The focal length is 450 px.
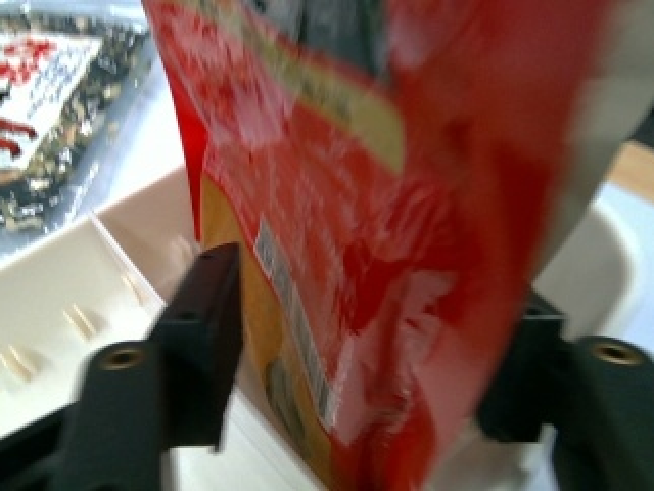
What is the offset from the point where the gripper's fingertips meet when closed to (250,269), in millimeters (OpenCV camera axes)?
(-23, 0, 8)

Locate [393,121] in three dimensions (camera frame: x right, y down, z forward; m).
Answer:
(0.007, -0.014, 0.050)

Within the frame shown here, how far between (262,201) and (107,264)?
0.106m

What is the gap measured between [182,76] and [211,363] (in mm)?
88

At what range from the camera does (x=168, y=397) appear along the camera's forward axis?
0.064 metres

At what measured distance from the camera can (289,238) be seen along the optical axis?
0.080 meters

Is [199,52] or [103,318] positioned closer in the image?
[199,52]

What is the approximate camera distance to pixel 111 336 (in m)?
0.177

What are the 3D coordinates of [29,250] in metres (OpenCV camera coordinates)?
(-0.099, 0.002, 0.141)

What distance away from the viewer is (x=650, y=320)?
0.693 feet

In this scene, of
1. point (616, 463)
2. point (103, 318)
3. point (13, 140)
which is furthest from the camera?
point (13, 140)

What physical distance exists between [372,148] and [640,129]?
5.396 feet

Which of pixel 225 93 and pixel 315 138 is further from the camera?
pixel 225 93

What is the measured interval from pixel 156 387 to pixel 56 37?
1.021 ft

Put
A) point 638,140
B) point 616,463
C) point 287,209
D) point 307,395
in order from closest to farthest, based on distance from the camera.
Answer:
point 616,463 → point 287,209 → point 307,395 → point 638,140

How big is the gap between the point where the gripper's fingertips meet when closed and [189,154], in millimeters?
84

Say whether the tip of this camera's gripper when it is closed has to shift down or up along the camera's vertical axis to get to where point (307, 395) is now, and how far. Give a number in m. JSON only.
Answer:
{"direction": "down", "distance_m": 0.028}

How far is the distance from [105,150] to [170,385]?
0.200 m

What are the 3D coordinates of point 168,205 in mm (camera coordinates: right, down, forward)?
(-63, -16, 174)

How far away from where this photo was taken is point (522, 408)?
0.261ft

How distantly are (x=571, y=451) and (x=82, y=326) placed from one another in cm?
16.8

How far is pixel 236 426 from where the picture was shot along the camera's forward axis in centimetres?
16.1

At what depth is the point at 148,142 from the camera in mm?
250

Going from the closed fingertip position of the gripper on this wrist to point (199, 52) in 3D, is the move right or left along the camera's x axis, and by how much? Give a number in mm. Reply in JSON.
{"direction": "left", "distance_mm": 29}

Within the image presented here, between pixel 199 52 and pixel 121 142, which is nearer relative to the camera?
pixel 199 52

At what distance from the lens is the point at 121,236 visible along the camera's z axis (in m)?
0.165

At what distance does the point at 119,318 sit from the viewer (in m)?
0.180
